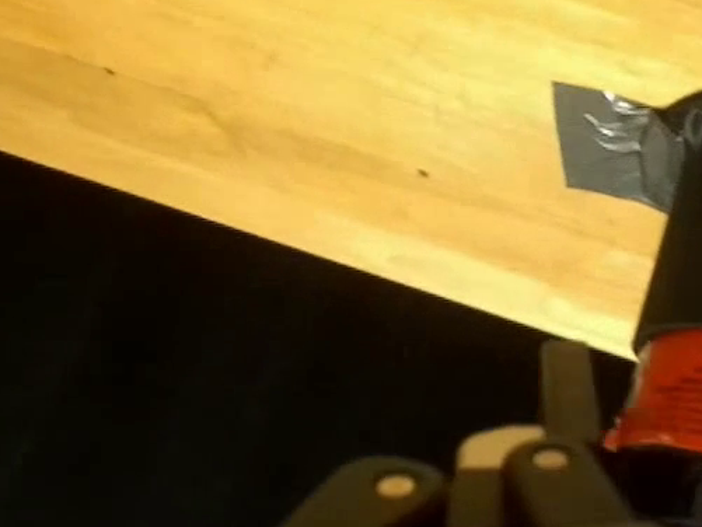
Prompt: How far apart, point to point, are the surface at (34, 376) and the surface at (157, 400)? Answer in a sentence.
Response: In the real scene, the surface at (34, 376) and the surface at (157, 400) are separated by 10.0 centimeters, point to point.

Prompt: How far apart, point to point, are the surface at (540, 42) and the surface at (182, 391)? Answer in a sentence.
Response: In the real scene, the surface at (540, 42) and the surface at (182, 391) are separated by 55.8 centimeters, point to point.

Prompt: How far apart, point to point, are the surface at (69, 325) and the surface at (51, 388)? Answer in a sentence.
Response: In the real scene, the surface at (69, 325) and the surface at (51, 388) are separated by 5.1 centimeters, point to point.

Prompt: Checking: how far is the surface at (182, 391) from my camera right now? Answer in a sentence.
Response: The surface at (182, 391) has a depth from the camera of 80.3 centimeters.

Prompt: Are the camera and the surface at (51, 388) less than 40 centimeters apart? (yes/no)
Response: no

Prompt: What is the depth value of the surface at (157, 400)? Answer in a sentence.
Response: Measured from the camera, the surface at (157, 400) is 80.4 centimeters away.

